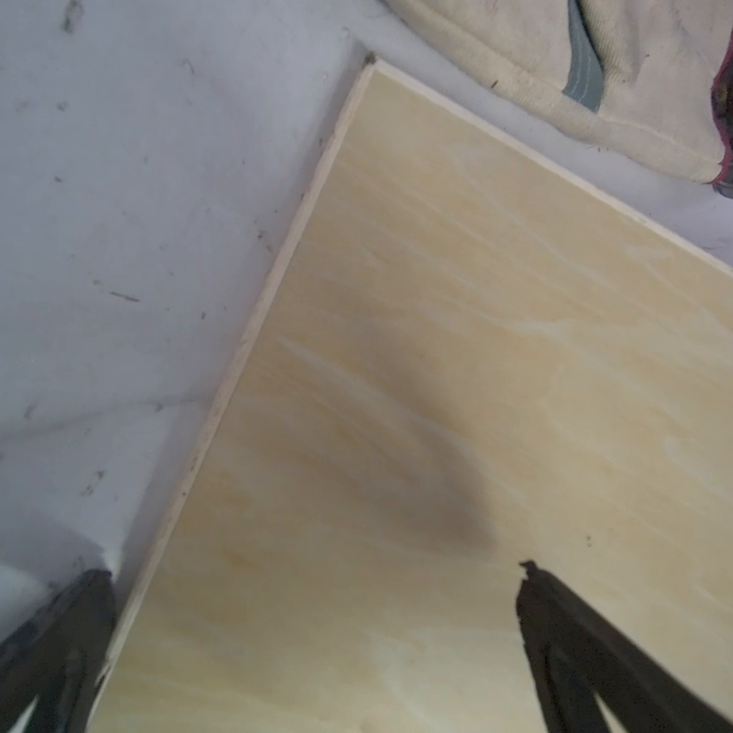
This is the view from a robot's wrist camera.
Query: how far forward must the claw go to be level with the pale plywood board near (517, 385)
Result: 4.7 centimetres
Query: How far is the pale plywood board displaced sideways from the gripper fingers?
Result: Right by 5.9 centimetres
Query: Looking through the gripper camera, what's the vertical distance between the gripper's aim line and the pale plywood board?
Result: Up by 2.5 centimetres
